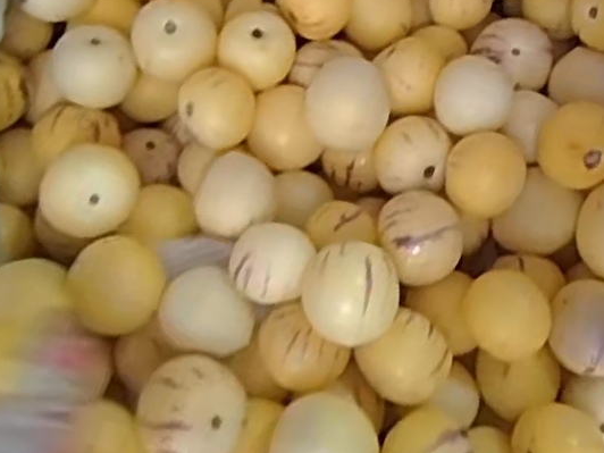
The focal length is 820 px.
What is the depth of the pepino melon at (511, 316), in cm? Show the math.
Endpoints: (506, 269), (506, 362)
Actual span ~ 5.0 cm
Apparent span = 362 - 269 = 93 px
Depth = focal length * actual span / apparent span = 820 * 5.0 / 93 = 44.1 cm
